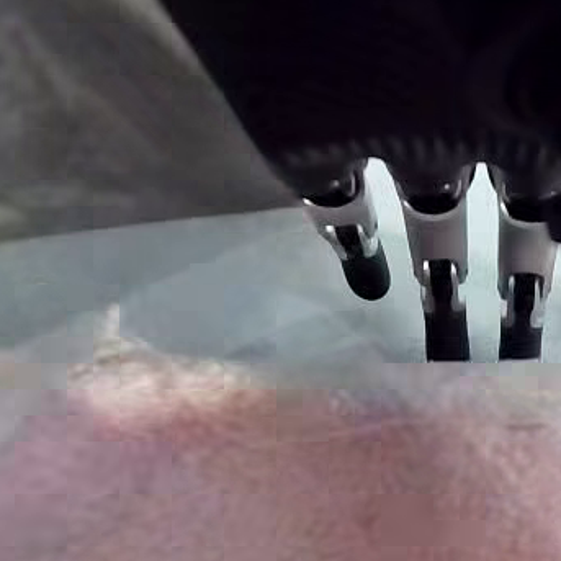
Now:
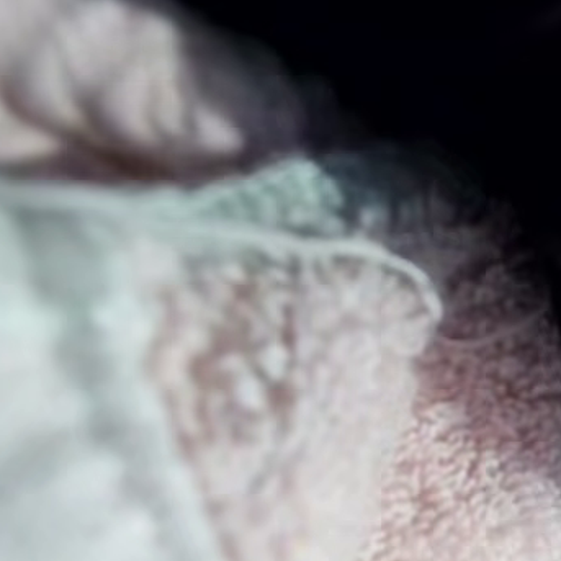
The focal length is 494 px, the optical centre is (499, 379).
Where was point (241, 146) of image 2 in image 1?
out of view
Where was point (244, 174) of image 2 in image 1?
out of view
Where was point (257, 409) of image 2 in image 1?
out of view
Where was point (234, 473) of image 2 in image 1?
out of view
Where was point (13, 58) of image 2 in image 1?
out of view
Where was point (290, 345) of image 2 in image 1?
out of view
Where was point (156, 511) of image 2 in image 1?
out of view
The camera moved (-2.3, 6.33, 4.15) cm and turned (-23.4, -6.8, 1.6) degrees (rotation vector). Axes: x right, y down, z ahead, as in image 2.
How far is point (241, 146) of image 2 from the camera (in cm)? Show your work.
In image 1: out of view, so can't triangulate
Depth by eye ≈ 6.3 cm
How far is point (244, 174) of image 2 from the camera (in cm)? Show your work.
In image 1: out of view, so can't triangulate
Depth by eye ≈ 6.3 cm
